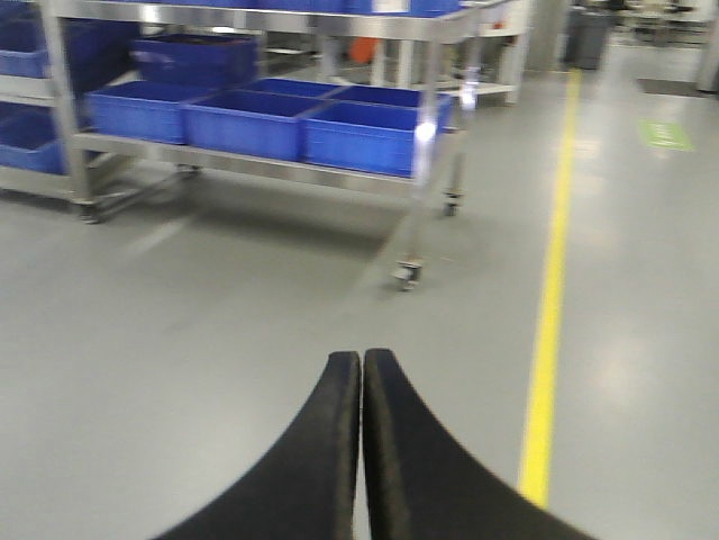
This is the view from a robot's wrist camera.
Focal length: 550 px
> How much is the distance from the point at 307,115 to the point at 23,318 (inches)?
45.5 in
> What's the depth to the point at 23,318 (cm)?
I'd say 178.0 cm.
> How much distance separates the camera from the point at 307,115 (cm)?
Somewhere near 203.5 cm.
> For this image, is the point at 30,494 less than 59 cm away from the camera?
No.
